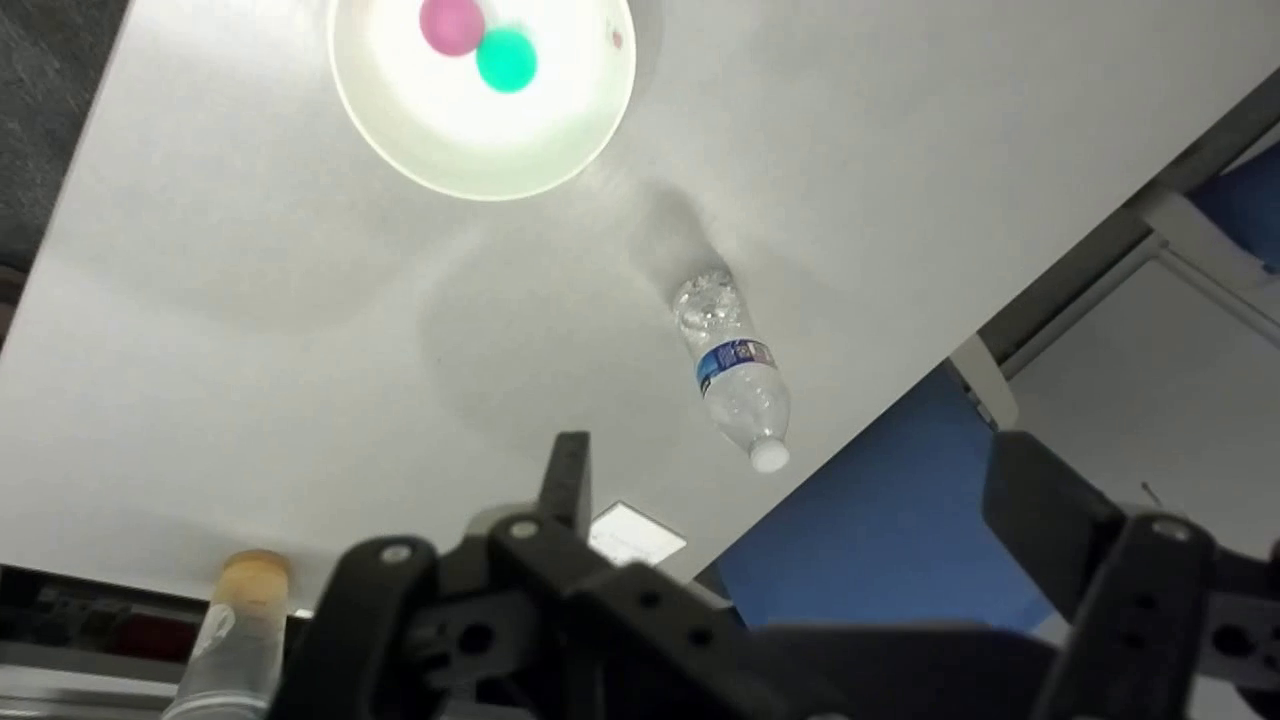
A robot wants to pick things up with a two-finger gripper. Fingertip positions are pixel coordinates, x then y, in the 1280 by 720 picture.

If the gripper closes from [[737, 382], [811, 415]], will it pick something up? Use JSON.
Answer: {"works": false, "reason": "slips"}

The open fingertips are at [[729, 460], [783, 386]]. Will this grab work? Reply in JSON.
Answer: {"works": true}

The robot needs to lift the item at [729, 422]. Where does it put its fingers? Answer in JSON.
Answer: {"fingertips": [[708, 448], [811, 410]]}

